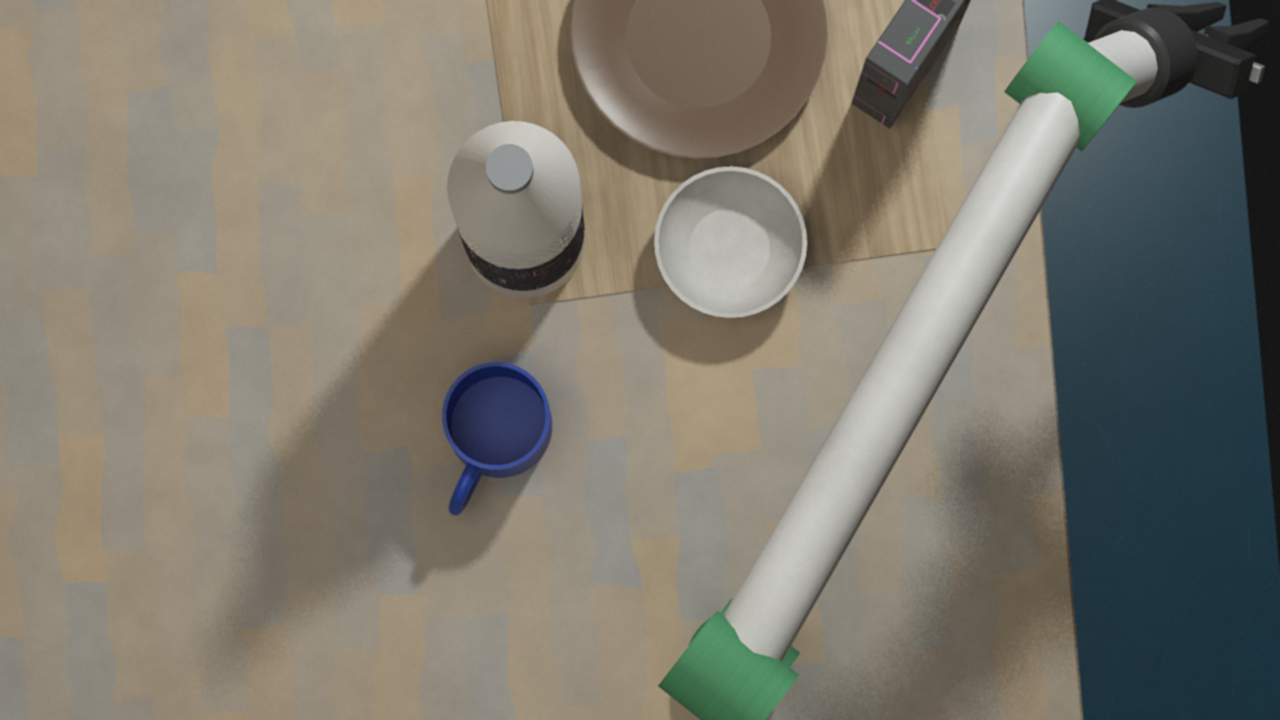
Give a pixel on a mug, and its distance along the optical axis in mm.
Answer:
(494, 425), 2528 mm

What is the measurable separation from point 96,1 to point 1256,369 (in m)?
1.199

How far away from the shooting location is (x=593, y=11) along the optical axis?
8.359 ft

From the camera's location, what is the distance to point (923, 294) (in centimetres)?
206.2

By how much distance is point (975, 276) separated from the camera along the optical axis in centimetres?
206.4

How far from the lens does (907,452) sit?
2530 millimetres

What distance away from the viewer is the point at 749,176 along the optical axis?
8.264ft

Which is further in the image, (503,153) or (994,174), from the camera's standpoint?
(503,153)

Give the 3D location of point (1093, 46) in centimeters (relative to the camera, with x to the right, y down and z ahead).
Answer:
(27.6, -19.1, 213.4)

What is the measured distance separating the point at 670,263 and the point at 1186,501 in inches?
33.85

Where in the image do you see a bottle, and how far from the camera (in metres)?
(518, 208), 2.270 metres

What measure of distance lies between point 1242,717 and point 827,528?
127.8 centimetres

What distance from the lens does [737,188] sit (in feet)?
8.313

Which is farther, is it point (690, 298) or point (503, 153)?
point (690, 298)

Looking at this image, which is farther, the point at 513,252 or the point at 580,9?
the point at 580,9

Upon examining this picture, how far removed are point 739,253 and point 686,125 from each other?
10.1 centimetres

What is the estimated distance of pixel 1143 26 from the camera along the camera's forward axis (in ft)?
7.106

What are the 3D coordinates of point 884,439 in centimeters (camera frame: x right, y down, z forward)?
(14.2, 4.6, 203.1)

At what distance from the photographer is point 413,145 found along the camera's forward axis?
8.381 ft
